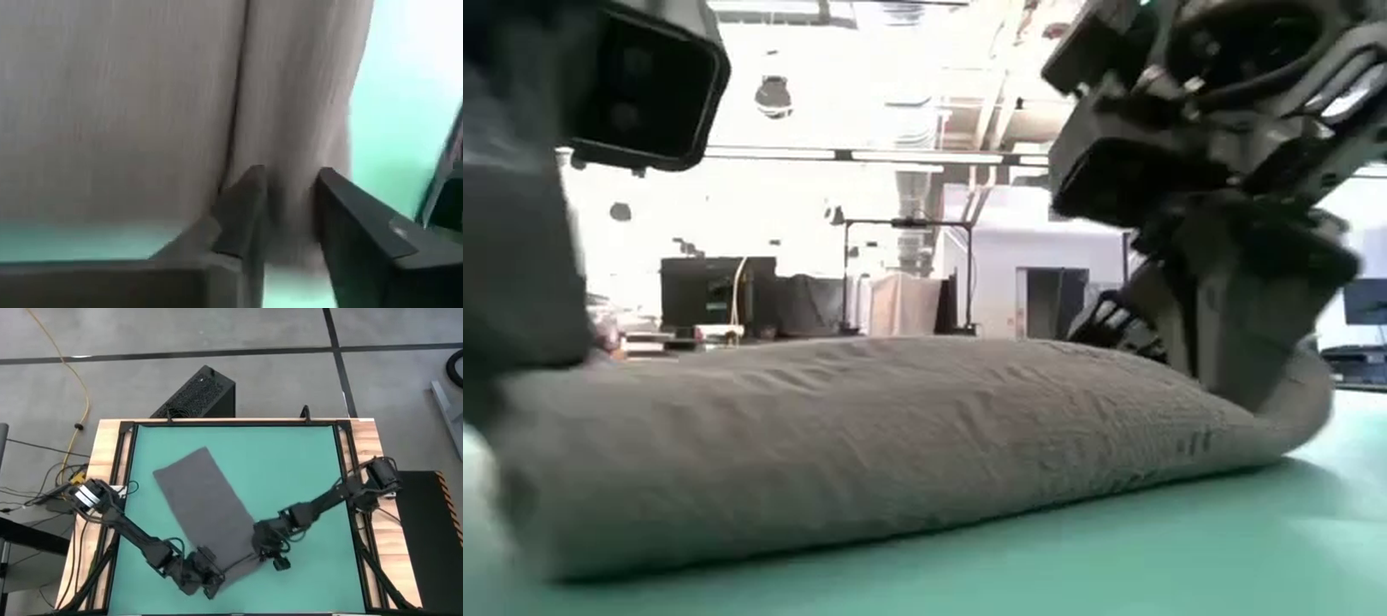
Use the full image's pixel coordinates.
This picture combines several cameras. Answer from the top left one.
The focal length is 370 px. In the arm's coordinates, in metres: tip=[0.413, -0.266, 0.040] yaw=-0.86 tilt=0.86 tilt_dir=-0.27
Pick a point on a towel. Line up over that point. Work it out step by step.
Towel: pixel (283, 205)
Spot straight below the gripper: (228, 182)
Offset right in the picture ≈ -0.011 m, ignoring height (the point only appears right of the landing spot because of the viewpoint)
Offset up in the picture ≈ -0.004 m
Picture right, in the arm's axes = (cos(yaw), sin(yaw)) = (cos(-0.86), sin(-0.86)) = (0.652, -0.758)
Picture up, in the arm's axes = (-sin(yaw), cos(yaw)) = (0.758, 0.652)
Move = offset right * picture right + offset up * picture up = -0.011 * (0.652, -0.758) + (-0.004) * (0.758, 0.652) = (-0.010, 0.006) m
Goal = tip + move = (0.413, -0.266) + (-0.010, 0.006) = (0.403, -0.260) m
Distance to move = sqrt((-0.010)^2 + 0.006^2) = 0.012 m
Lined up before the move (within 0.02 m)? 0.012 < 0.02, so yes
